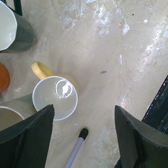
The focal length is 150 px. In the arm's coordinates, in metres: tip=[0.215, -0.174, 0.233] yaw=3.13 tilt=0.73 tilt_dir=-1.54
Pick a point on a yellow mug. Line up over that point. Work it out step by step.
Yellow mug: pixel (55, 97)
Spot straight below the gripper: (91, 83)
Gap right in the image ≈ -0.088 m
Gap up in the image ≈ -0.035 m
Image right, in the arm's axes = (cos(yaw), sin(yaw)) = (cos(3.13), sin(3.13)) = (-1.000, 0.012)
Image up, in the arm's axes = (-sin(yaw), cos(yaw)) = (-0.012, -1.000)
Move = gap right × image right + gap up × image up = -0.088 × (-1.000, 0.012) + (-0.035) × (-0.012, -1.000) = (0.088, 0.034) m
Target = tip + move = (0.215, -0.174) + (0.088, 0.034) = (0.303, -0.140) m
Length of the move = √(0.088² + 0.034²) = 0.094 m
Lined up to begin with (within 0.02 m)? 0.094 ≥ 0.02, so no
